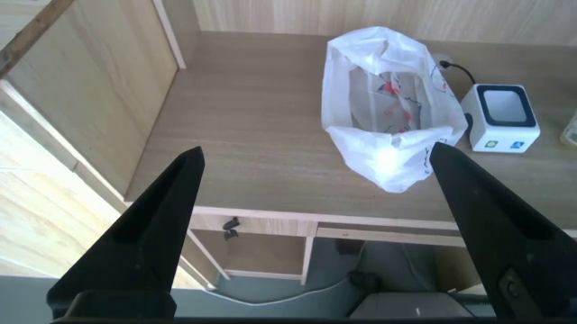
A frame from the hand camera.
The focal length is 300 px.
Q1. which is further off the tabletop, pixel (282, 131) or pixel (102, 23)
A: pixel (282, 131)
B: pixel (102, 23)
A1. B

